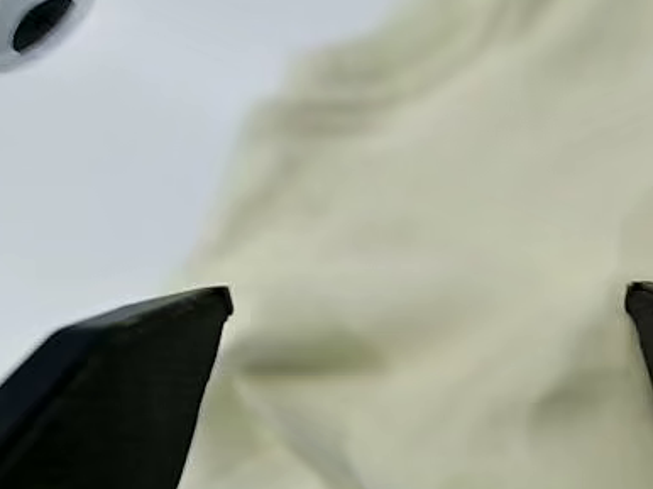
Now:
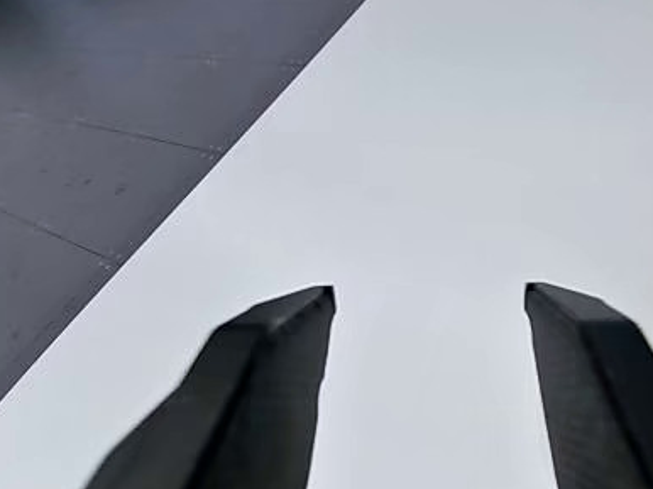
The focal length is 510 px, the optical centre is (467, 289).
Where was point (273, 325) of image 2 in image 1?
on the gripper
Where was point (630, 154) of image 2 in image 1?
out of view
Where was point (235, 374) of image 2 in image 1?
on the gripper
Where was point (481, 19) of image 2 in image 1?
out of view
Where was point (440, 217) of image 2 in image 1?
out of view
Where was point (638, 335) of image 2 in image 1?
on the gripper
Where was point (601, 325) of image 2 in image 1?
on the gripper
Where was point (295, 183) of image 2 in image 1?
out of view
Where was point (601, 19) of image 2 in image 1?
out of view
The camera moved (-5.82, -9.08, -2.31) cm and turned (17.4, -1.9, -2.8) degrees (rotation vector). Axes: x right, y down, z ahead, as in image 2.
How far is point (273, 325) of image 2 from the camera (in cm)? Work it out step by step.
In image 1: it moves with the camera, so can't triangulate
Depth ≈ 7.6 cm
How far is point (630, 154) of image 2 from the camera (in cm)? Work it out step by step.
In image 1: out of view, so can't triangulate
Depth ≈ 28.1 cm
